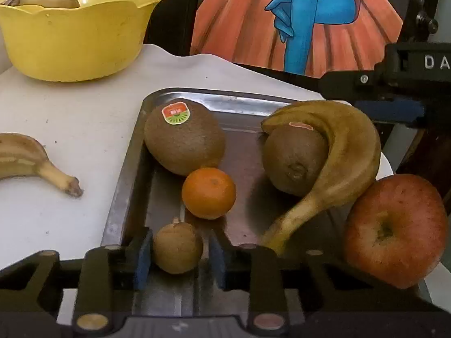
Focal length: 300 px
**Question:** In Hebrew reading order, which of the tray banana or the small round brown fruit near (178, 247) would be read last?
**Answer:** the small round brown fruit

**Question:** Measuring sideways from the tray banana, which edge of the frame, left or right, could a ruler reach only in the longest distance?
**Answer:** left

